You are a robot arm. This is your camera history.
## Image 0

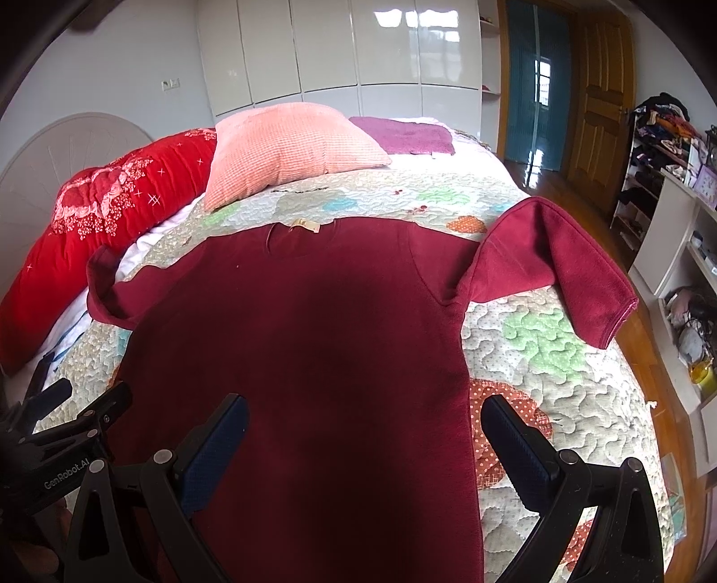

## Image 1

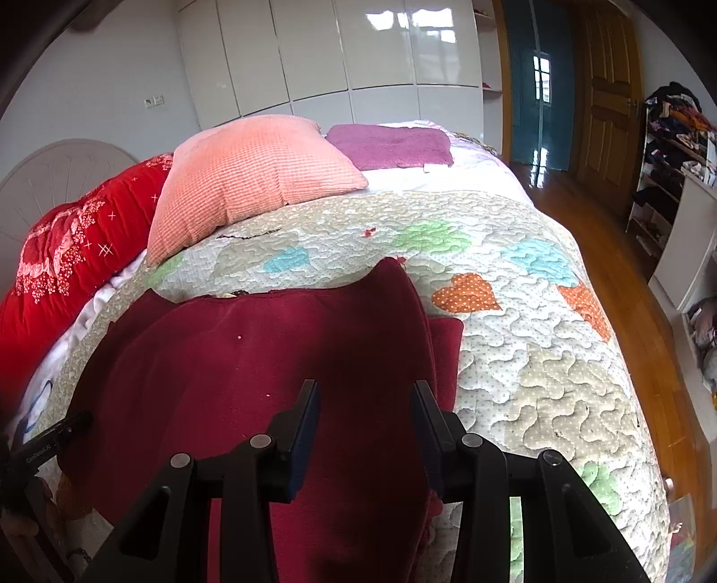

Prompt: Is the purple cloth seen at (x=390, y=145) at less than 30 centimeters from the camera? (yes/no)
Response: No

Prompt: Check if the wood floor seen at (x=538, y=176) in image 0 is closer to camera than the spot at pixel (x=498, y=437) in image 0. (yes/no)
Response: No

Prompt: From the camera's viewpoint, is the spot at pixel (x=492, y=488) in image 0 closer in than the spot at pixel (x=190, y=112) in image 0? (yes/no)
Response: Yes

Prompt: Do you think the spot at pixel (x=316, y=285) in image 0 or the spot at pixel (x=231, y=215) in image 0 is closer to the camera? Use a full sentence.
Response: From the camera's viewpoint, the closer of the spot at pixel (x=316, y=285) in image 0 and the spot at pixel (x=231, y=215) in image 0 is the spot at pixel (x=316, y=285) in image 0.

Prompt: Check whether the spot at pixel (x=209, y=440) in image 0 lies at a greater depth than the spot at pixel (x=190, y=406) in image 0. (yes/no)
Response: No

